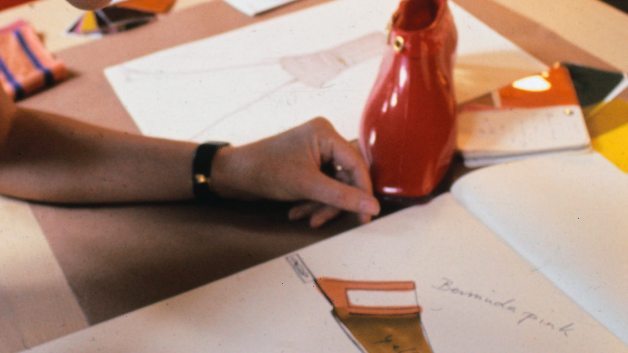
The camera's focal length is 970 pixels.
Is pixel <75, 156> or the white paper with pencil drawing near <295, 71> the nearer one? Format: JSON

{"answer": "pixel <75, 156>"}

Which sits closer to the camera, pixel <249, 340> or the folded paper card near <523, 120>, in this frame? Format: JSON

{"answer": "pixel <249, 340>"}

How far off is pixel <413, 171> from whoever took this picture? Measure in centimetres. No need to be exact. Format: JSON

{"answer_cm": 76}

